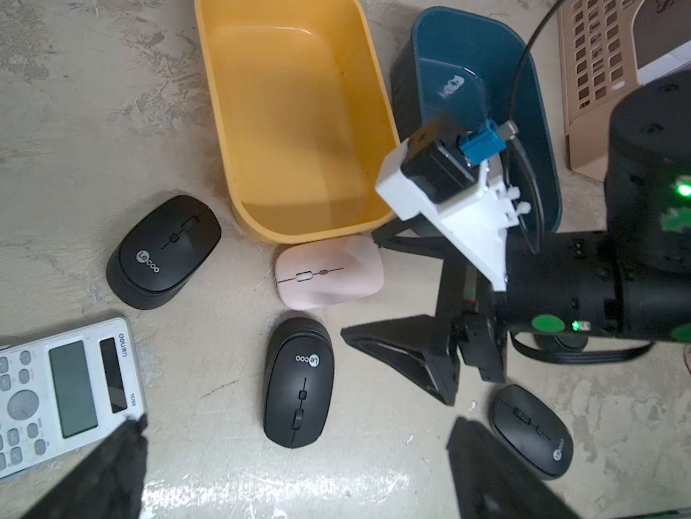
distance from camera to the point at x=393, y=184 - 8 inches
distance from camera to the point at x=483, y=144 - 7 inches
distance from camera to the point at x=360, y=287 - 14 inches
